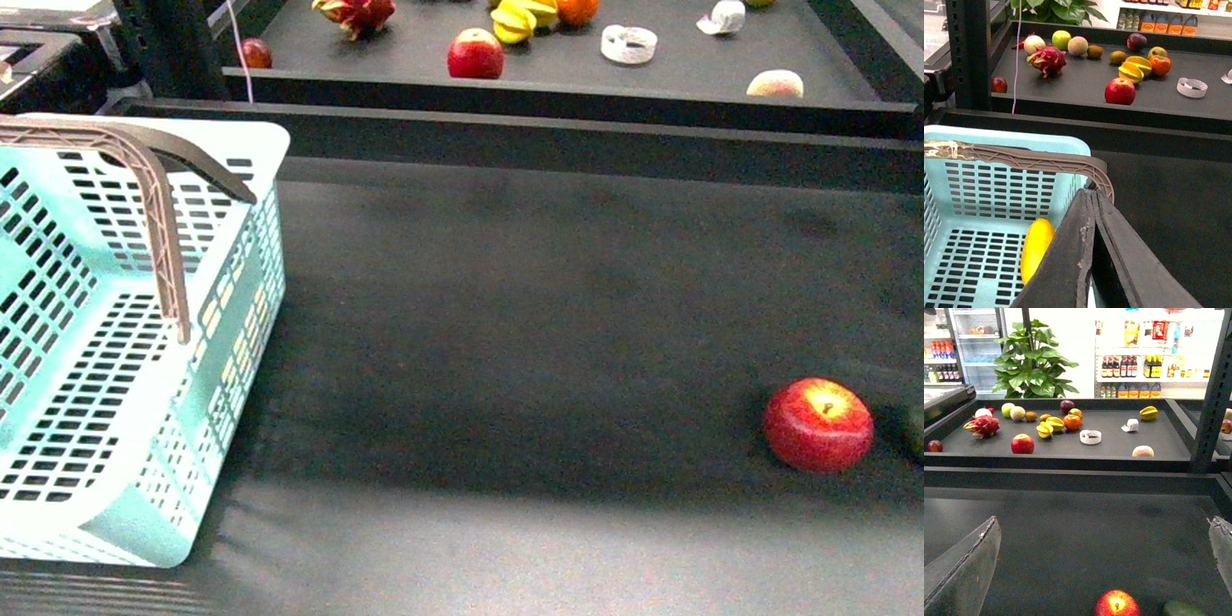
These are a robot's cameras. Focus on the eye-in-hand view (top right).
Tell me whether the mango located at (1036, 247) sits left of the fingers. yes
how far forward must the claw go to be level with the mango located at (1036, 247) About 286 mm along the axis.
